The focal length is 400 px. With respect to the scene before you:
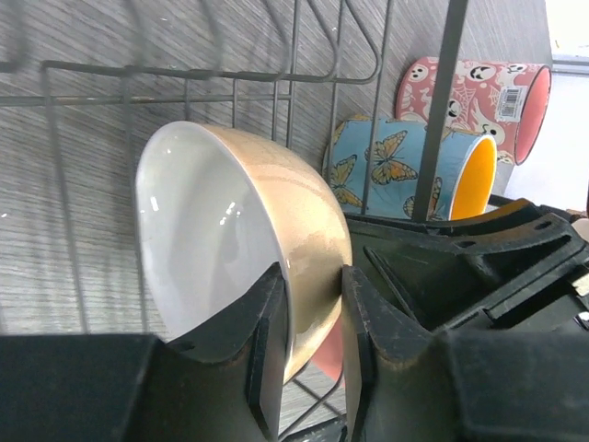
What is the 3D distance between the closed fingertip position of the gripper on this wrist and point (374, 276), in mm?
54

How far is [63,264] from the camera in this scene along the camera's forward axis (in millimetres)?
203

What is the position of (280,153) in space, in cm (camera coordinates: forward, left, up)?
(14.7, 0.5, 2.5)

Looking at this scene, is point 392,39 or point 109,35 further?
point 392,39

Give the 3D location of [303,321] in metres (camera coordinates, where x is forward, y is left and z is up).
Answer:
(0.130, -0.003, -0.033)

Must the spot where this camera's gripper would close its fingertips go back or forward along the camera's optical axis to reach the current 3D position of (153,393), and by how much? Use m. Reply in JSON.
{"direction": "back", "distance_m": 0.108}

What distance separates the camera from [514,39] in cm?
57.3

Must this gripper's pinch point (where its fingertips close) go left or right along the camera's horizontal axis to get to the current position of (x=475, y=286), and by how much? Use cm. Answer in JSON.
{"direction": "right", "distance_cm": 7.5}

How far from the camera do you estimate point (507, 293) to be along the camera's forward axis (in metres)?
0.161

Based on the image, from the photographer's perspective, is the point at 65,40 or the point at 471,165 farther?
the point at 471,165

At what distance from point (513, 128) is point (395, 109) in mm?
113

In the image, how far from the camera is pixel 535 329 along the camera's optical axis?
16.1 cm

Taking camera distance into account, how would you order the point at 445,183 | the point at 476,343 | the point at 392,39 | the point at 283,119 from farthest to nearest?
1. the point at 392,39
2. the point at 283,119
3. the point at 445,183
4. the point at 476,343

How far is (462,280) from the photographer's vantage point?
17.5 cm

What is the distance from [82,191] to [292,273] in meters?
0.130

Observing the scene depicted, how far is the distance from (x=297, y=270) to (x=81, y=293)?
0.144 meters

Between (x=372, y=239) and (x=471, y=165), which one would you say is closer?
(x=372, y=239)

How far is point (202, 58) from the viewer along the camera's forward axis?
8.80 inches

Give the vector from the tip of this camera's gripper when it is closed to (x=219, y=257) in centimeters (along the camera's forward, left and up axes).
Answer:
(5.5, 4.4, 0.0)

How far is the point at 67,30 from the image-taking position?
17.5cm

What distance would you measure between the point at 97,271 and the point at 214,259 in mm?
66

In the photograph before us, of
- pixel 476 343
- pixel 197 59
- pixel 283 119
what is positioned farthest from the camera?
pixel 283 119

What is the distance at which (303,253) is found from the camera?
0.130 meters

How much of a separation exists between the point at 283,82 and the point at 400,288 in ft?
0.537

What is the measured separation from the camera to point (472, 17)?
17.66 inches

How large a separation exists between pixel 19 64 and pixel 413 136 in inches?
8.93

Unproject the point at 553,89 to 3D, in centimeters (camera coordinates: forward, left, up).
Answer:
(81.3, -55.6, 28.1)
